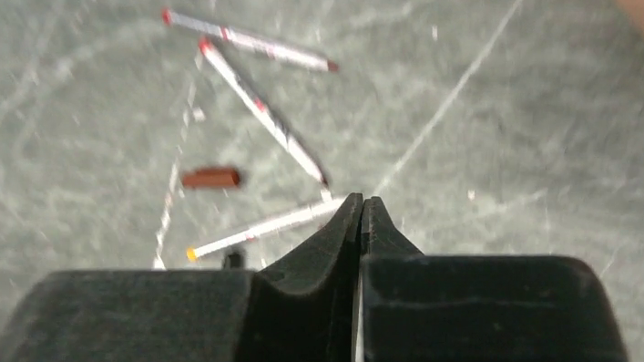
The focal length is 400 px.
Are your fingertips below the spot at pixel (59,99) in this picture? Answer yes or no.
Yes
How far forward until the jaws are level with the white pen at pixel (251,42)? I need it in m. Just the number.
0.156
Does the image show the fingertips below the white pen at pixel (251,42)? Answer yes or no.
Yes
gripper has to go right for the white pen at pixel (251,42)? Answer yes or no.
No
